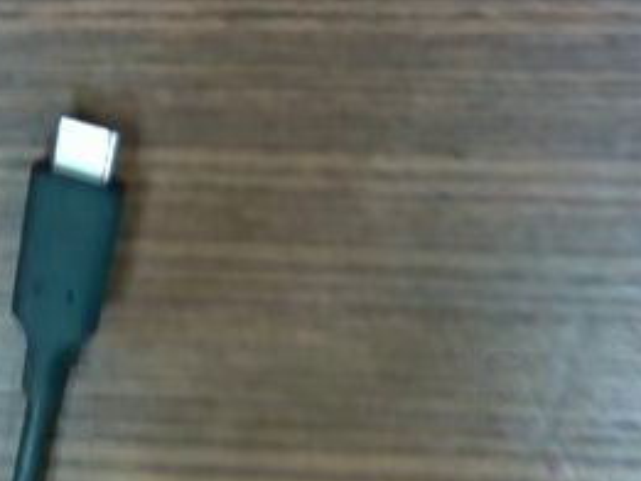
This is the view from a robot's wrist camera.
**Question:** Let me know the depth of point 182,133. Report lengths in cm. Digits only.
**Answer:** 10.0

**Question:** Which is the far one, point 8,18 or point 227,396?
**Answer:** point 227,396

**Question:** Report the depth value at point 408,190. Report lengths in cm. Digits only.
**Answer:** 10.6

**Question:** Is the gap between the camera and point 92,442 smaller than 17 centimeters? Return a boolean.
**Answer:** true

**Question:** depth of point 136,280
Report lengths in cm. Digits only.
**Answer:** 10.7

**Question:** How far is point 462,276 from me, looking through this camera? Report lengths in cm. Digits only.
**Answer:** 11.2

**Question:** What's the 3D distance point 92,442 to point 136,280? Report lengths in cm. Digits only.
**Answer:** 2.9

